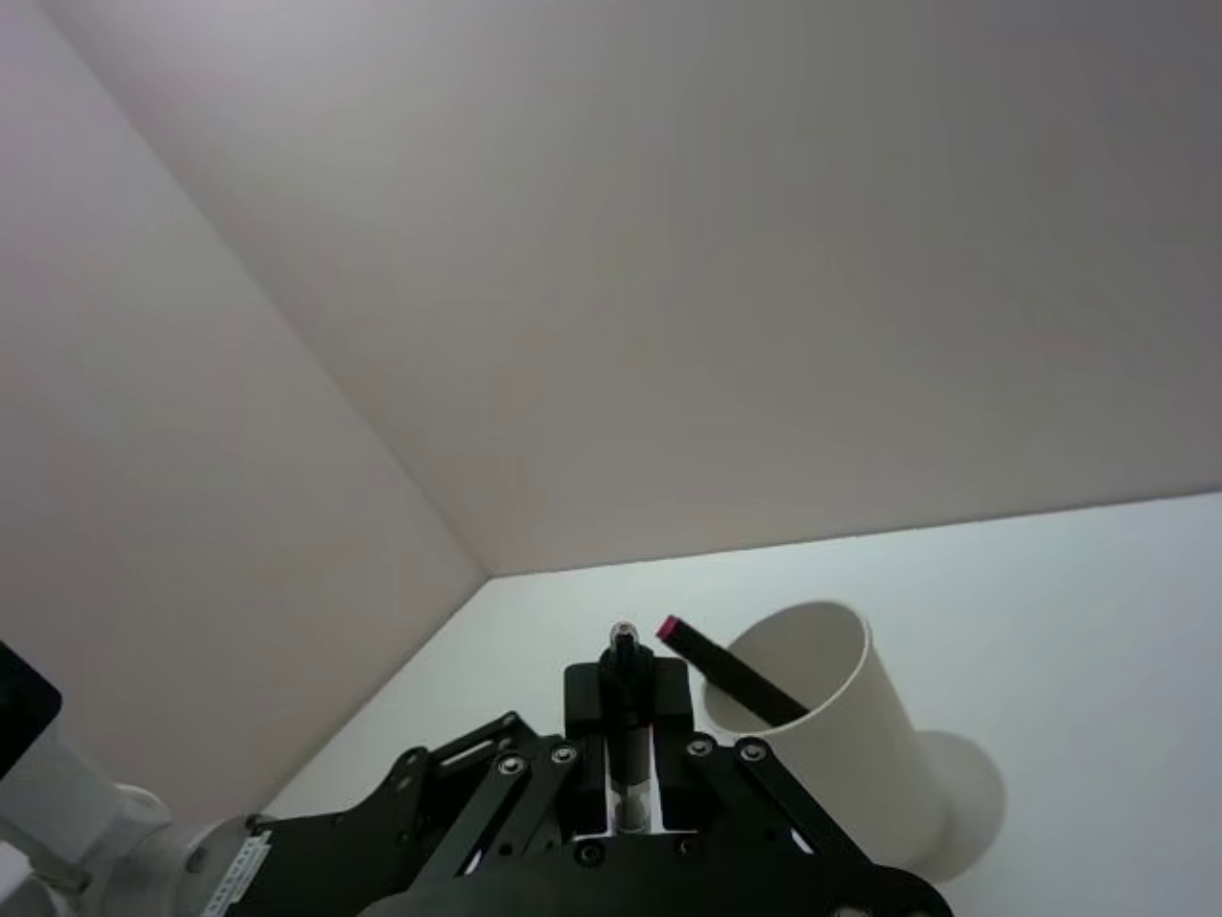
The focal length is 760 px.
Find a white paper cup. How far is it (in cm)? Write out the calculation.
Location: (854, 753)
Opposite edges: (740, 637), (945, 799)
Span in pixels = sqrt((945 - 740)^2 + (799 - 637)^2) = 261 px
Real span ≈ 12.1 cm
Depth = focal length * real span / span in pixels = 760 * 12.1 / 261 = 35.2 cm
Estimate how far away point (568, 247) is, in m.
0.62
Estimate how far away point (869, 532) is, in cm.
61.7
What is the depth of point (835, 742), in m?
0.32
